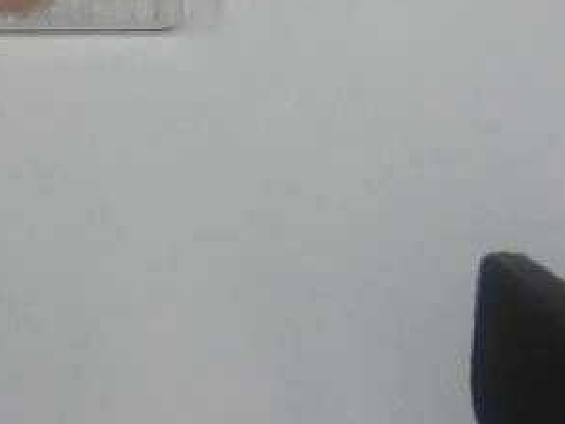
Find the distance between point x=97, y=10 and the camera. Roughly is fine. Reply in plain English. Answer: The camera sees point x=97, y=10 at a depth of 448 millimeters.
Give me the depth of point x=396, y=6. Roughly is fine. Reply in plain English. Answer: The camera is separated from point x=396, y=6 by 482 millimeters.
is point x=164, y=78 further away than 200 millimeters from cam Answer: Yep.
